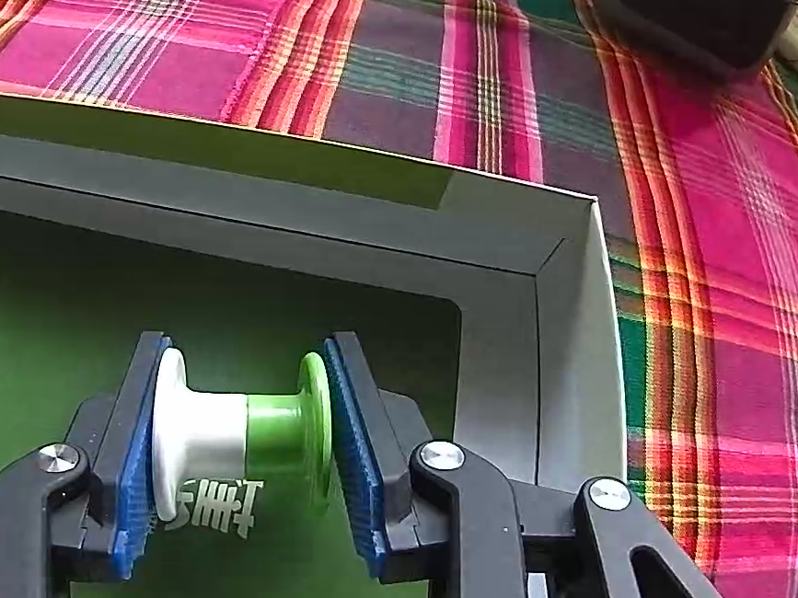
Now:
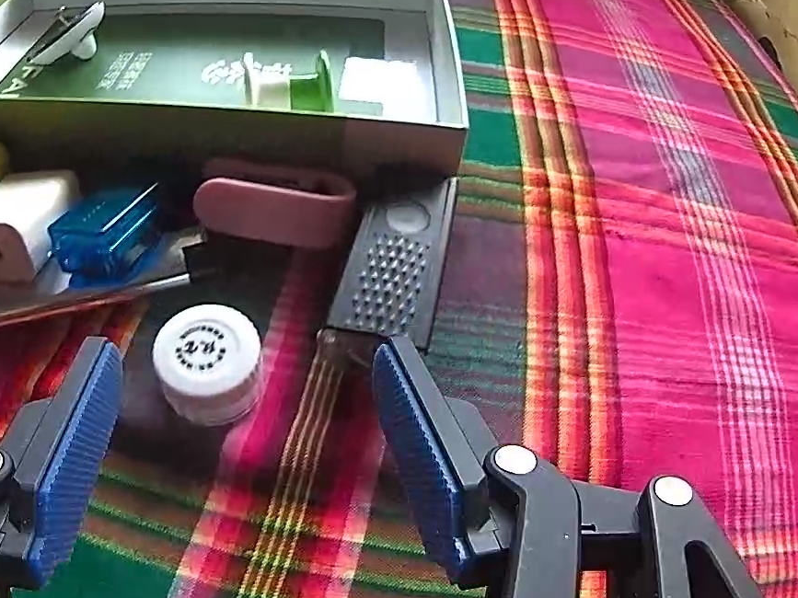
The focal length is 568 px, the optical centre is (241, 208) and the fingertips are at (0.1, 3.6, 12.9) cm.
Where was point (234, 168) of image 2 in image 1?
out of view
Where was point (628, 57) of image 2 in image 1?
[790, 350]
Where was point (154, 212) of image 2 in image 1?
out of view
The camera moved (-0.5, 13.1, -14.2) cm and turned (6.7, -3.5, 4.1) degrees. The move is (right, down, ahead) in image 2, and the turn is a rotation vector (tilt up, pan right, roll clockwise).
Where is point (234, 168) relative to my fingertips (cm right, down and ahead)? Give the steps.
In image 1: out of view, so can't triangulate
Depth ≈ 17.9 cm
Right of the camera = (x - centre x) * depth / focal length = (234 - 241) * 17.9 / 568 = -0.2 cm
Down from the camera = (y - centre y) * depth / focal length = (168 - 208) * 17.9 / 568 = -1.3 cm
From the fingertips = (right, down, depth) - fingertips = (-0.2, -1.3, 17.9) - (0.1, 3.6, 12.9) = (-0.3, -4.9, 5.0) cm
Between the fingers? no
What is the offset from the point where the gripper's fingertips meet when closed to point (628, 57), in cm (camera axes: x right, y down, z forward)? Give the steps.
In image 1: (790, 350)
Lens distortion: too large to triangulate
Depth ≈ 24.7 cm
Right of the camera ≈ 20.9 cm
Down from the camera ≈ -8.2 cm
From the fingertips = (right, down, depth) - fingertips = (20.9, -8.2, 24.7) - (0.1, 3.6, 12.9) = (20.8, -11.8, 11.8) cm
Between the fingers? no
